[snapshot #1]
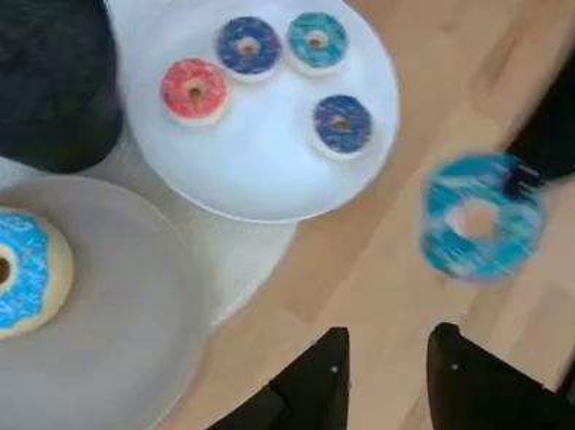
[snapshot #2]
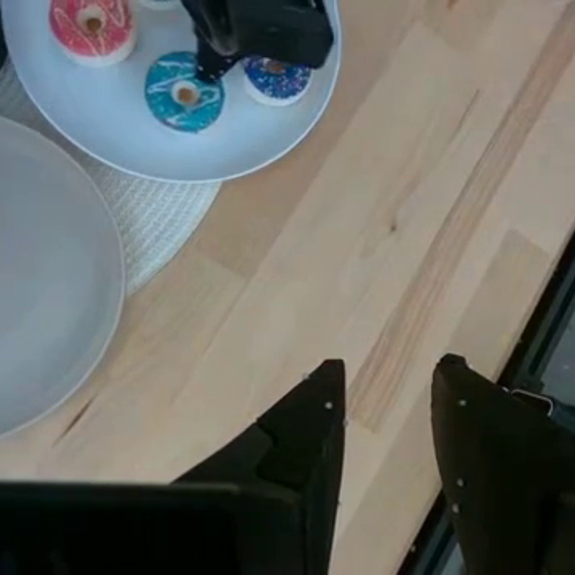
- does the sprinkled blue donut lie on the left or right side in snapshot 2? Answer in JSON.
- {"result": "left"}
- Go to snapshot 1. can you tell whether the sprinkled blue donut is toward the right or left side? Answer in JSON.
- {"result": "right"}
